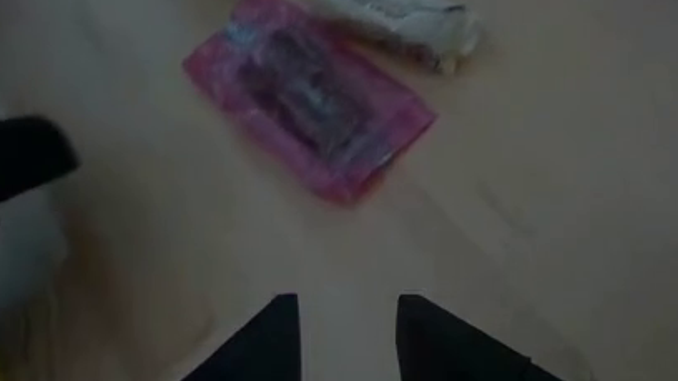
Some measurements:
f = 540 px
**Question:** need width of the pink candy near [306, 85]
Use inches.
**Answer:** 2.1

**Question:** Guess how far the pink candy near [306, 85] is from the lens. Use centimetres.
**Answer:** 22.0

